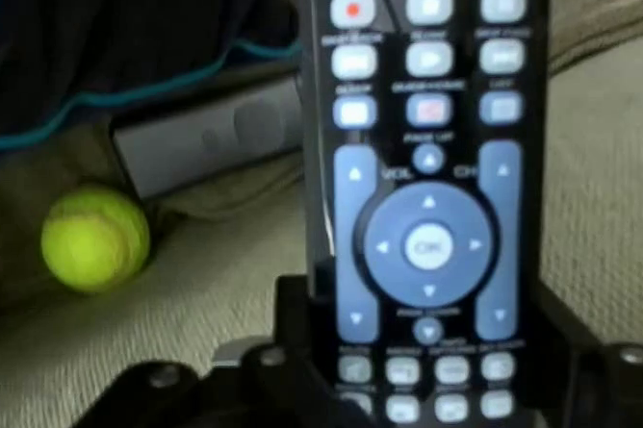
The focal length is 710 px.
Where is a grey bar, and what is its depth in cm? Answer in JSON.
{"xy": [202, 134], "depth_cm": 41.1}
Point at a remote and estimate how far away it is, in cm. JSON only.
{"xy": [429, 164], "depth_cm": 13.8}
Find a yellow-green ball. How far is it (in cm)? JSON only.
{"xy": [95, 239], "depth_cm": 40.8}
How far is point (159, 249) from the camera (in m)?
0.451
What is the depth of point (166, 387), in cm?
11.5
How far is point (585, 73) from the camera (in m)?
0.366
